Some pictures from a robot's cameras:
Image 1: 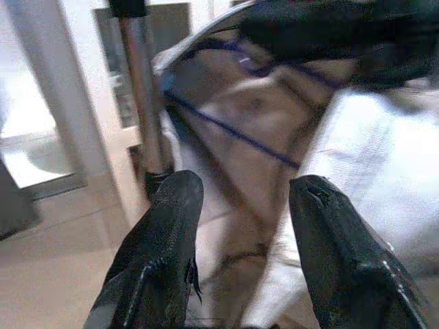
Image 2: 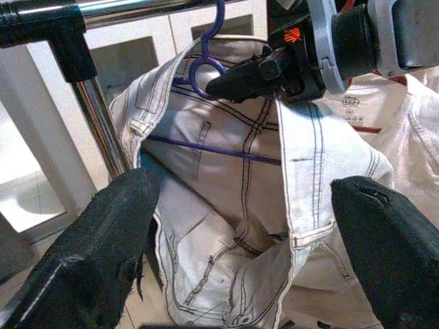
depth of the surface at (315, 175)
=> 23.1 cm
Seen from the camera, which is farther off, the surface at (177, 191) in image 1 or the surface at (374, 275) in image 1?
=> the surface at (177, 191) in image 1
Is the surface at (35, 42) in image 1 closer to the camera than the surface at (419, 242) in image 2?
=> no
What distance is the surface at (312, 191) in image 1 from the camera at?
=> 8.1 cm
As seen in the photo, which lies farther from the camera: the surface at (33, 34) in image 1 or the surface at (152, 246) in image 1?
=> the surface at (33, 34) in image 1
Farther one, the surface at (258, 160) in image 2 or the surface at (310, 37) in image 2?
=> the surface at (258, 160) in image 2
